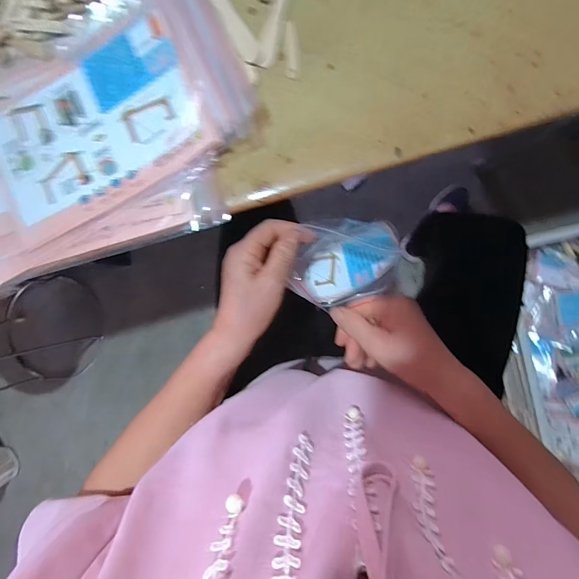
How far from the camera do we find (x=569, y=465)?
2.592 feet

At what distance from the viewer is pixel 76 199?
0.993ft

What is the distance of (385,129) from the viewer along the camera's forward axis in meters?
0.27

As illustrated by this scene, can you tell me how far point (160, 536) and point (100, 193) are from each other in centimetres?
27.4

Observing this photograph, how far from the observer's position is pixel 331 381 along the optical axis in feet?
1.03

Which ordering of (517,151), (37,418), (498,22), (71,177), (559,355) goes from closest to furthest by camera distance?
(498,22)
(71,177)
(559,355)
(517,151)
(37,418)

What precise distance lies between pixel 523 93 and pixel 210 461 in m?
0.37

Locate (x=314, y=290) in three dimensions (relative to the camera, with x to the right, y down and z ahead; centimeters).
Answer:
(2.7, 0.1, 35.9)

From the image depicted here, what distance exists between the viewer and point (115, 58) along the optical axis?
29.3 cm

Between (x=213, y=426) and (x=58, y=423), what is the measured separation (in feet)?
4.02

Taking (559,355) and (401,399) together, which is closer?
(401,399)

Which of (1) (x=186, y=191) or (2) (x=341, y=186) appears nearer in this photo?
(1) (x=186, y=191)

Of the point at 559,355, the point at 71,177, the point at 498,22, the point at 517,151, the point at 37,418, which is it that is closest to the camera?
the point at 498,22

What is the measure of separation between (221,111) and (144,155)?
0.266 feet

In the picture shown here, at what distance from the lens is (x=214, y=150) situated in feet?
0.89

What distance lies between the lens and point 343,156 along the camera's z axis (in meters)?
0.28

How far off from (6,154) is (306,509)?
40.1cm

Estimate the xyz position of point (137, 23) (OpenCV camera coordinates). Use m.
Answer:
(-0.133, -0.233, 0.285)

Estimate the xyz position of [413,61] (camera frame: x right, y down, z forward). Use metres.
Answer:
(0.102, -0.187, 0.268)

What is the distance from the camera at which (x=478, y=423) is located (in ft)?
0.91

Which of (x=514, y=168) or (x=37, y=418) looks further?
(x=37, y=418)

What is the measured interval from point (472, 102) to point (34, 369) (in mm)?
1365

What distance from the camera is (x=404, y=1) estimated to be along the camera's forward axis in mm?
268
